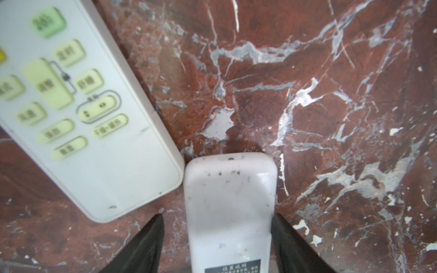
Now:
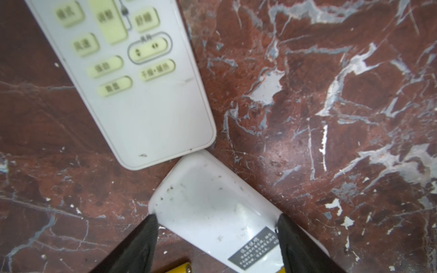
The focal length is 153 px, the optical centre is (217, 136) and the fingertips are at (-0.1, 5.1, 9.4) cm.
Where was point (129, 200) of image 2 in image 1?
[91, 244]
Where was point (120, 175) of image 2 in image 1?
[77, 220]
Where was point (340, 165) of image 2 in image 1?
[301, 189]
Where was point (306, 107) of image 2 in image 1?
[260, 140]
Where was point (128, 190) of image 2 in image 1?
[88, 234]
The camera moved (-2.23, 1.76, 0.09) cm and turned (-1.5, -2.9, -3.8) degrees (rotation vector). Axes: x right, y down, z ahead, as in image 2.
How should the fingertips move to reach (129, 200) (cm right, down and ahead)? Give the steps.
Same point in image 1: (91, 244)
Lens distortion: small
Without the rotation = (91, 244) rotated by (1.5, 2.9, 3.8) degrees = (99, 226)
Shift in x = 99 − 129 = -30 px
Pixels from centre = 99 − 217 = -118 px
Depth = (focal length × move right − pixels from centre × move ahead) / shift = (153 × (-2.23) − (-118) × 0.09) / (-30) = (-341.19 − (-10.62)) / (-30) = -330.57 / (-30) = 11.0 cm
Right of the camera ≈ -6.3 cm
Down from the camera ≈ 4.3 cm
From the fingertips = (right, down, depth) − fingertips = (-6.3, 4.3, 11.0) − (-0.1, 5.1, 9.4) = (-6.2, -0.8, 1.6) cm
Between the fingers? no
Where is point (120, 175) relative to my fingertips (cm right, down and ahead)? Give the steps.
Same point in image 1: (77, 220)
Lens distortion: small
Without the rotation = (77, 220) rotated by (1.5, 2.9, 3.8) degrees = (88, 203)
Shift in x = 88 − 120 = -32 px
Pixels from centre = 88 − 217 = -129 px
Depth = (focal length × move right − pixels from centre × move ahead) / shift = (153 × (-2.23) − (-129) × 0.09) / (-32) = (-341.19 − (-11.61)) / (-32) = -329.58 / (-32) = 10.3 cm
Right of the camera = (x − centre x) × depth / focal length = (120 − 217) × 10.3 / 153 = -6.5 cm
Down from the camera = (y − centre y) × depth / focal length = (175 − 136) × 10.3 / 153 = 2.6 cm
From the fingertips = (right, down, depth) − fingertips = (-6.5, 2.6, 10.3) − (-0.1, 5.1, 9.4) = (-6.4, -2.5, 0.9) cm
Between the fingers? no
